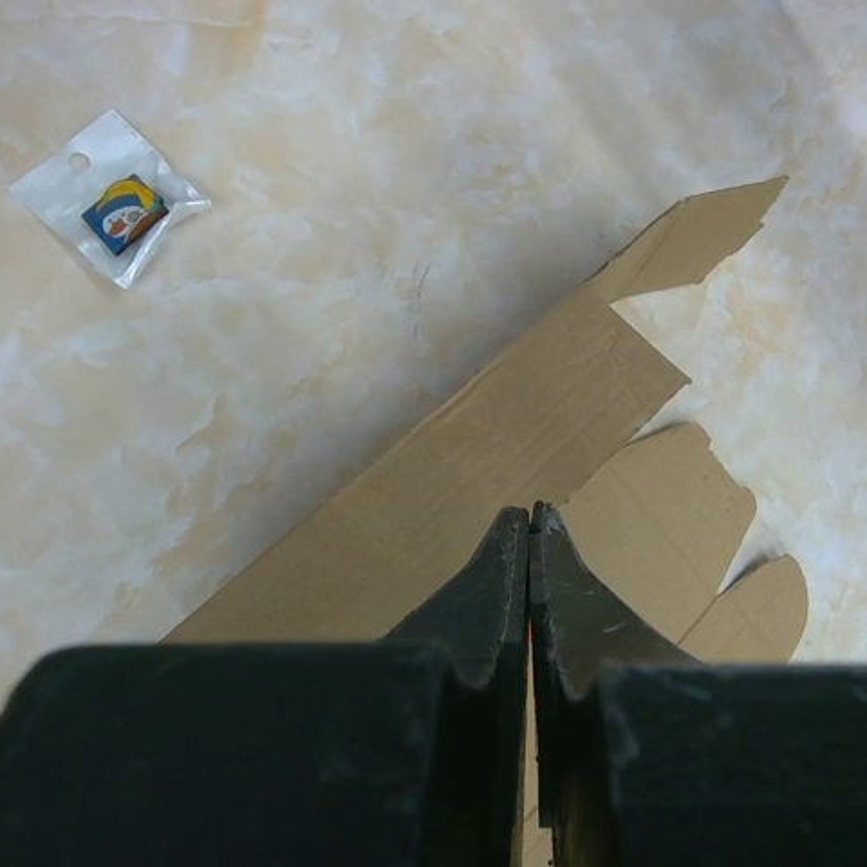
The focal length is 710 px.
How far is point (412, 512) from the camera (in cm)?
20.9
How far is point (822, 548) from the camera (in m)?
0.363
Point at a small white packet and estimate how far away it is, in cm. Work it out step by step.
Location: (109, 194)
Opposite edges: (67, 239), (154, 152)
Span in pixels = √((154 − 67)² + (239 − 152)²) = 123 px
Actual span ≈ 4.9 cm
Depth = focal length × actual span / span in pixels = 710 × 4.9 / 123 = 28.3 cm
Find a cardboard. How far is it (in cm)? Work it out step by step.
Location: (566, 396)
Opposite edges: (460, 391), (554, 501)
Span in pixels = √((554 − 460)² + (501 − 391)²) = 145 px
Actual span ≈ 4.5 cm
Depth = focal length × actual span / span in pixels = 710 × 4.5 / 145 = 22.0 cm
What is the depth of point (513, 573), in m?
0.104
